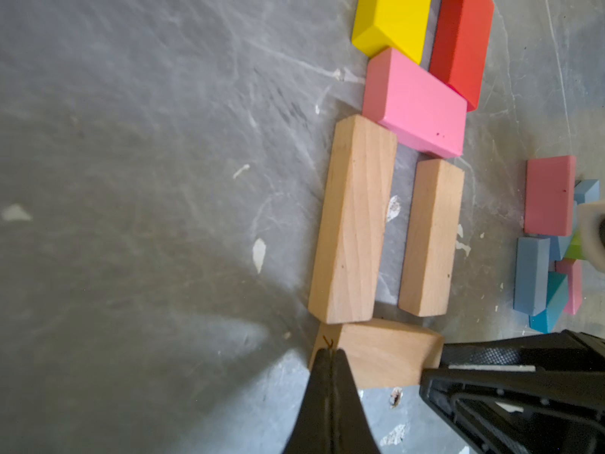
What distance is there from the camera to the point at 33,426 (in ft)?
0.232

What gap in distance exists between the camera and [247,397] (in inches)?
3.82

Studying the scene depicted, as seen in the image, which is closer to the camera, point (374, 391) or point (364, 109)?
point (364, 109)

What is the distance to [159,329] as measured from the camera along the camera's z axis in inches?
3.22

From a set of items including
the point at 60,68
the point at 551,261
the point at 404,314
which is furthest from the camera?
the point at 551,261

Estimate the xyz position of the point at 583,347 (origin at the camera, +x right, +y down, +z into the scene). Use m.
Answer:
(0.147, 0.059, 0.121)

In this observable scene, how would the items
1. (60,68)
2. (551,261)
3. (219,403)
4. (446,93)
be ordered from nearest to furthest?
(60,68), (219,403), (446,93), (551,261)

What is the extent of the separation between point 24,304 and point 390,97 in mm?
126

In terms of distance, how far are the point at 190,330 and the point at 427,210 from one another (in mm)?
114

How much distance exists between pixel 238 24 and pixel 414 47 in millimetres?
73

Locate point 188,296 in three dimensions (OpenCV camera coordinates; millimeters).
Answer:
(-36, 20, 85)

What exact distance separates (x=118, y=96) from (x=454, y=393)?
169mm

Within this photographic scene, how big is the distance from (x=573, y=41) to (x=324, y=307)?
0.382 metres

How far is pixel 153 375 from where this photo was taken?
0.270ft

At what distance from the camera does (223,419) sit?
0.094 m

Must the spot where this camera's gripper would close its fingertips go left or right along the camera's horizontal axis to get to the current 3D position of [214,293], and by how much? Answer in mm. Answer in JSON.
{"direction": "left", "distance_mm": 38}

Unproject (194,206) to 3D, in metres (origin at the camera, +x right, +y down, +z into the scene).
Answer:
(-0.033, -0.006, 0.083)

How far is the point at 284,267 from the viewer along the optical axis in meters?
0.100

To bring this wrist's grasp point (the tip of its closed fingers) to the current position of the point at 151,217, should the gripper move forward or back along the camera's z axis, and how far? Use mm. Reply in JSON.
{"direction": "back", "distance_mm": 18}

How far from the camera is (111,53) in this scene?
7.1 cm

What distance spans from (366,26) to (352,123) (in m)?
0.039

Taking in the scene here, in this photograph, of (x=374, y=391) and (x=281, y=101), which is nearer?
(x=281, y=101)

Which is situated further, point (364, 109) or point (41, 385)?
point (364, 109)

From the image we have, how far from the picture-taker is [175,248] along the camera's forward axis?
0.082 m

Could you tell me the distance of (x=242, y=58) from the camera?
0.086 meters

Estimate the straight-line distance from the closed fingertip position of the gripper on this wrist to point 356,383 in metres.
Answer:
0.021

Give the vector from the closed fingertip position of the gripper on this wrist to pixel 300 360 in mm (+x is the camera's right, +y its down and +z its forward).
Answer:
(-10, 4, 11)
